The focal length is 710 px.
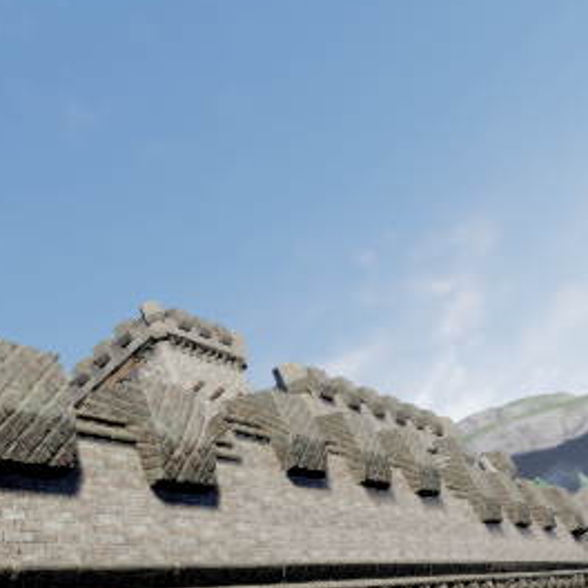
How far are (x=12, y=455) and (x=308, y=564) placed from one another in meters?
6.20

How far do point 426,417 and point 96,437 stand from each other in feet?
140

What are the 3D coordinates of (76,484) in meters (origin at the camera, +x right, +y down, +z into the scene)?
(-3.01, 2.62, 10.15)

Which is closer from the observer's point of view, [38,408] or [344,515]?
[38,408]

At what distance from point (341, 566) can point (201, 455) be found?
4.06m

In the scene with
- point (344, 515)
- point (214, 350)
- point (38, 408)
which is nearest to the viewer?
point (38, 408)

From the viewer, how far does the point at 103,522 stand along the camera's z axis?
33.1ft

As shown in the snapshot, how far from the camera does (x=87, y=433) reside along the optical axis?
35.8ft

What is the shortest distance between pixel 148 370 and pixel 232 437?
40489 mm

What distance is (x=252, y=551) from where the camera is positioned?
12290 millimetres

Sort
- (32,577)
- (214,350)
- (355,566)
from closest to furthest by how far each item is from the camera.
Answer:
1. (32,577)
2. (355,566)
3. (214,350)

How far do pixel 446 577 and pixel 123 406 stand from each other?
9.93m

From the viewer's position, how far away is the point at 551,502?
30557mm

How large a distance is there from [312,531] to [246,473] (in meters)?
1.83

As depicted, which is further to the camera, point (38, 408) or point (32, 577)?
point (38, 408)

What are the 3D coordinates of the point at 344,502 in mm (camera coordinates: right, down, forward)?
(1123, 4534, 15937)

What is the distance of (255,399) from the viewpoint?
617 inches

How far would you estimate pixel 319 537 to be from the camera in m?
14.2

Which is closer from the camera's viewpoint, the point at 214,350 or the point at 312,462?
the point at 312,462

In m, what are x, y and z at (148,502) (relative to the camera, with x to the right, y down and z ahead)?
(-2.20, 3.13, 11.05)

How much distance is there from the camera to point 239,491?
43.1 feet

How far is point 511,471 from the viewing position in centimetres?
4378

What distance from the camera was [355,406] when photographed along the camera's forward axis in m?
41.9
